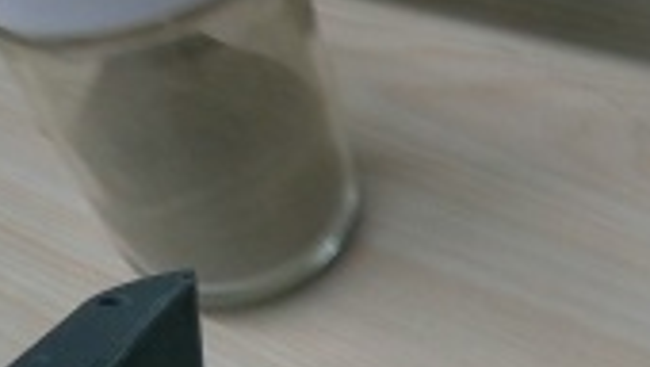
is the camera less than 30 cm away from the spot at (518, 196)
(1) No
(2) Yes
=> 2
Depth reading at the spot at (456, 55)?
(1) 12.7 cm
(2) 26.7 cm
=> 2
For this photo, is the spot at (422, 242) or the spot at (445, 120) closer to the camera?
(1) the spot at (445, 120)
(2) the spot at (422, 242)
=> 2
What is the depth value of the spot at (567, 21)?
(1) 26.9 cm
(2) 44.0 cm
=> 1
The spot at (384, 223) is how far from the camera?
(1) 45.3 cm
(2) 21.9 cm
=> 2
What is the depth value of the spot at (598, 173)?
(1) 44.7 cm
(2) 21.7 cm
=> 2
